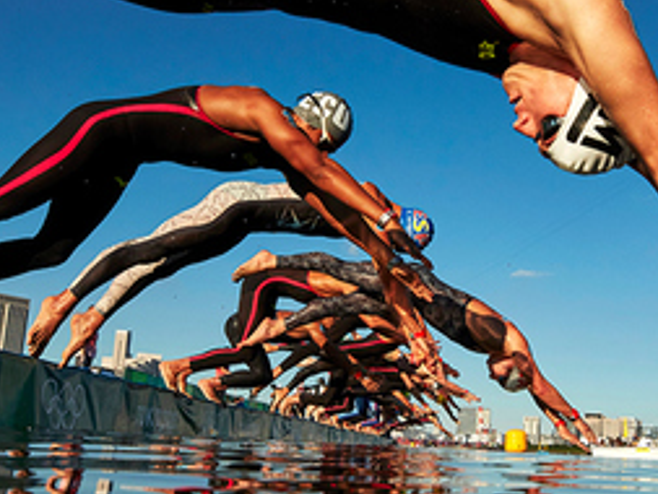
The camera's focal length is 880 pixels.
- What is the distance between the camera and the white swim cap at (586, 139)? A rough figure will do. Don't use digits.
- one hundred twenty-nine centimetres
